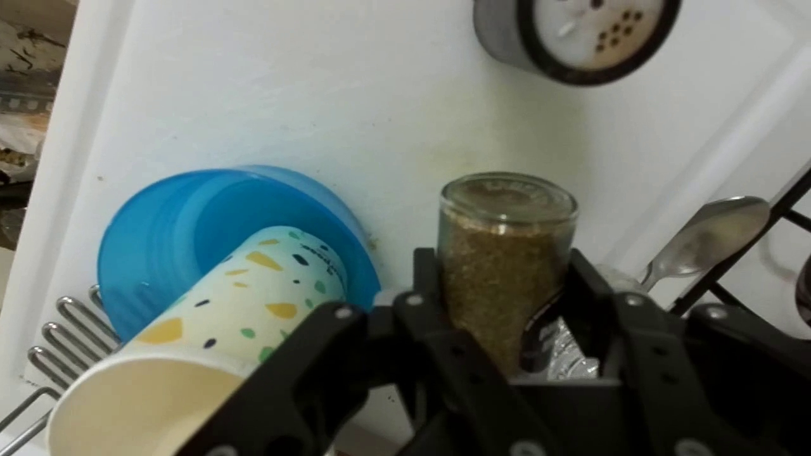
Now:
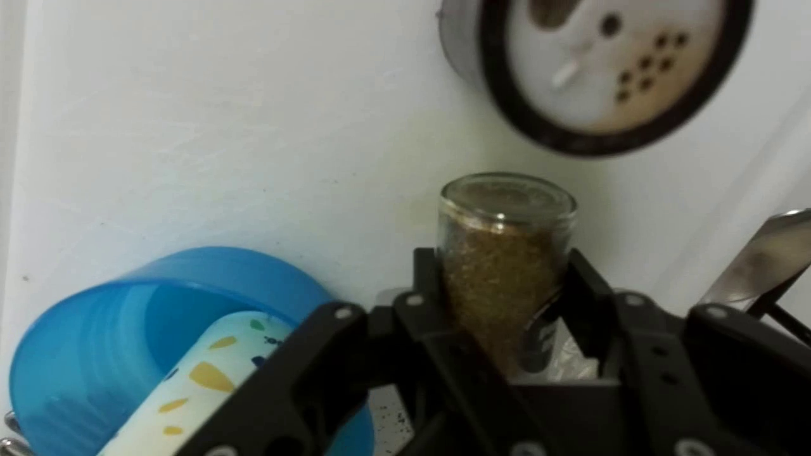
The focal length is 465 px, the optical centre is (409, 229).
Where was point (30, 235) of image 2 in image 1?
[112, 141]
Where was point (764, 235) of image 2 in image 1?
[709, 217]
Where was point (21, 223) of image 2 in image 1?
[106, 129]
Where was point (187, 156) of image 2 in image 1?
[257, 88]
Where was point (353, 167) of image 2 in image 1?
[390, 114]
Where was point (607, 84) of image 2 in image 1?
[591, 38]
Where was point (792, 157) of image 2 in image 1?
[735, 147]
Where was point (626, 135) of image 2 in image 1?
[600, 74]
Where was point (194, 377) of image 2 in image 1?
[250, 258]
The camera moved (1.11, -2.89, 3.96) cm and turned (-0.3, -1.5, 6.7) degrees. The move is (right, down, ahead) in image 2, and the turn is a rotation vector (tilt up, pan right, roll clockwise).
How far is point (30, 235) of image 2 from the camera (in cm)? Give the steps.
Same point in image 1: (112, 141)
Lens distortion: small
With the camera's turn undone = (112, 141) rotated by (0.3, 1.5, -6.7) degrees = (120, 174)
Parallax in x = 120 - 30 = 90 px
Pixels from centre = 120 - 409 = -289 px
Depth = (focal length * move right - pixels from centre * move ahead) / parallax = (465 * 1.11 - (-289) * 3.96) / 90 = (516.15 - (-1144.44)) / 90 = 1660.59 / 90 = 18.5 cm
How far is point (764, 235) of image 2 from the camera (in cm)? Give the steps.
Same point in image 1: (709, 217)
Lens distortion: small
With the camera's turn undone = (709, 217) rotated by (0.3, 1.5, -6.7) degrees = (723, 178)
Parallax in y = 178 - 235 = -57 px
Pixels from centre = 178 - 229 = -51 px
Depth = (focal length * move down - pixels from centre * move ahead) / parallax = (465 * (-2.89) - (-51) * 3.96) / (-57) = (-1343.85 - (-201.96)) / (-57) = -1141.89 / (-57) = 20.0 cm
